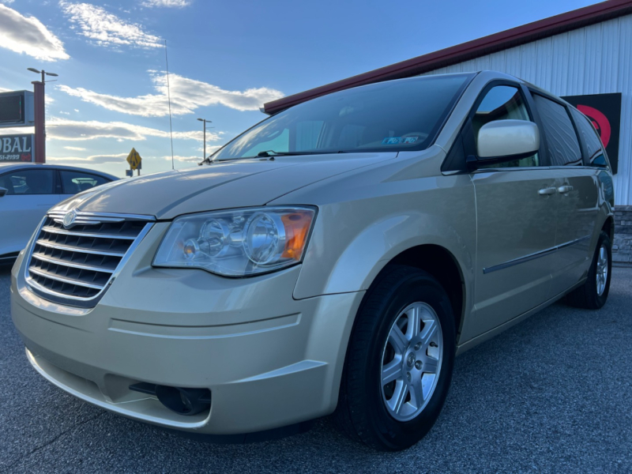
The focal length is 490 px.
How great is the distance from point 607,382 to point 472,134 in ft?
5.21

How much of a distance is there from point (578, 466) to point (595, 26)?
9.32m

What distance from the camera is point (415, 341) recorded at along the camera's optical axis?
6.62 feet

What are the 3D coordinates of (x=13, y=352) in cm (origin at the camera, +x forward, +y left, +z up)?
(317, 198, -76)

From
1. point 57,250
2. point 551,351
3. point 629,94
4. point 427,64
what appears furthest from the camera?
point 427,64

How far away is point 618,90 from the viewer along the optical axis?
8.72 m

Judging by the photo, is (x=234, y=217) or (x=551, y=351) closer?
(x=234, y=217)

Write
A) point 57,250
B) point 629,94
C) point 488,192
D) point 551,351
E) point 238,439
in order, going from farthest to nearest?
1. point 629,94
2. point 551,351
3. point 488,192
4. point 57,250
5. point 238,439

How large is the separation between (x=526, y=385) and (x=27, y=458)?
2.39m

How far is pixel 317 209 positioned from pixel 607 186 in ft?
12.0

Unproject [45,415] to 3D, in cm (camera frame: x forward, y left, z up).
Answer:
(228, 127, -84)

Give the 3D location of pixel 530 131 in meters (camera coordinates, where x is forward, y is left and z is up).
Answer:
(2.36, -1.04, 0.51)

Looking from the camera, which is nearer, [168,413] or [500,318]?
[168,413]

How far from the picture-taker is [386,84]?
2988 mm

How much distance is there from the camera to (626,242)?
8711 millimetres

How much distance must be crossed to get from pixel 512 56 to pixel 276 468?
9.75 metres

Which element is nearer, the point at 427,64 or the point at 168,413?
the point at 168,413

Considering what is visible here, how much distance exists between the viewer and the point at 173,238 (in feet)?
5.36

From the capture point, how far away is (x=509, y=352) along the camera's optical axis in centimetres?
316

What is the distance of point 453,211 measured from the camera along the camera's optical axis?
216 centimetres

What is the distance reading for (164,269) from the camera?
1.59 meters

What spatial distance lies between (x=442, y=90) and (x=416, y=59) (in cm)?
836

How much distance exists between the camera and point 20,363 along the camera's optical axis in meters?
2.97
